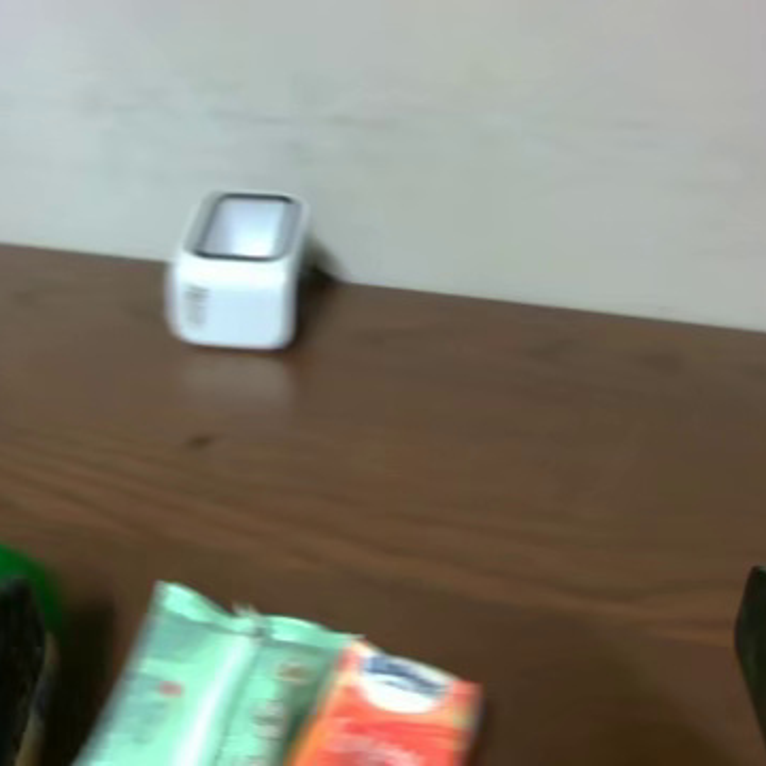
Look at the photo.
**Question:** Robot, how far up or down in your own frame do you need to shift to line up with the green pack at pixel x=226, y=671 (metres)? A rough figure will do. Tell me briefly.
**Answer:** A correction of 0.13 m down.

**Question:** Is the green pack at pixel x=226, y=671 located at the right of the gripper, in this picture?
**Answer:** No

**Question:** Approach-axis distance from fingertips to the green pack at pixel x=226, y=671, please. Measure in metres. A rough figure will do. Tell me briefly.
**Answer:** Around 0.11 m forward.

